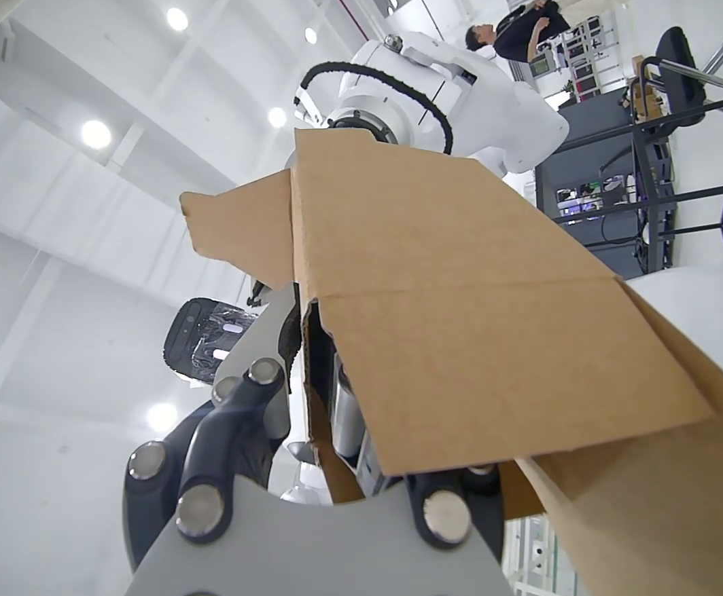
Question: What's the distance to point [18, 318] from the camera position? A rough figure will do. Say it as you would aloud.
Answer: Three hundred twenty centimetres

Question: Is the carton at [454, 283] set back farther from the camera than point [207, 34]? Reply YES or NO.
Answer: NO

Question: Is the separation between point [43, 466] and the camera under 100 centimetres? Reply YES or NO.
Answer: NO

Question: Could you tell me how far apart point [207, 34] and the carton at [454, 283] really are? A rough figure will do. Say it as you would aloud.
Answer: Six hundred ten centimetres

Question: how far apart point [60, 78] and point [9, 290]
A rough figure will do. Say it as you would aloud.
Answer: Two hundred fifty-six centimetres

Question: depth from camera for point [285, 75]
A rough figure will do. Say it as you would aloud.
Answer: Five hundred twenty-two centimetres

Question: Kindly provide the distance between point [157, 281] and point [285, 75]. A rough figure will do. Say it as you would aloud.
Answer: Four hundred two centimetres

